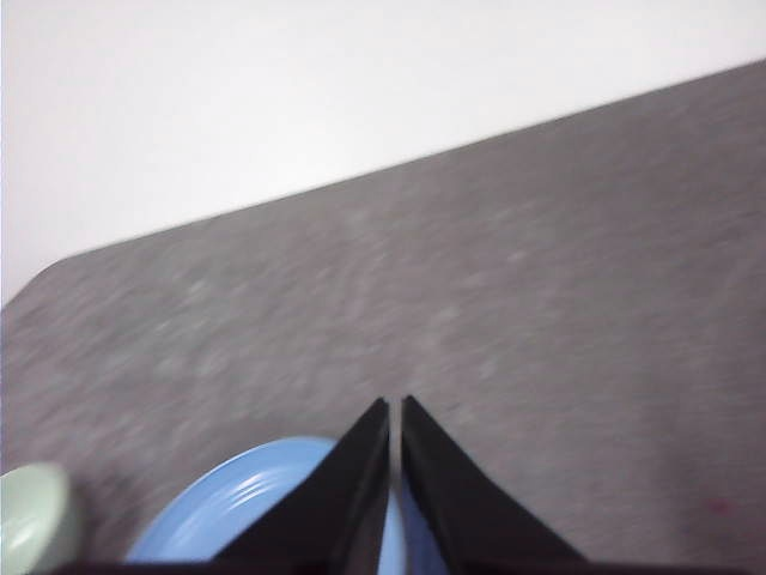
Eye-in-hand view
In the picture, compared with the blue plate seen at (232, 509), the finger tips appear higher.
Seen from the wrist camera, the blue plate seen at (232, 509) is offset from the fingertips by 11.3 cm to the left.
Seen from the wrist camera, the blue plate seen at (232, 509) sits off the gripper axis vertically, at 21.3 cm down.
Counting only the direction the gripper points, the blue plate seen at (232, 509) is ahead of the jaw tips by 19.5 cm.
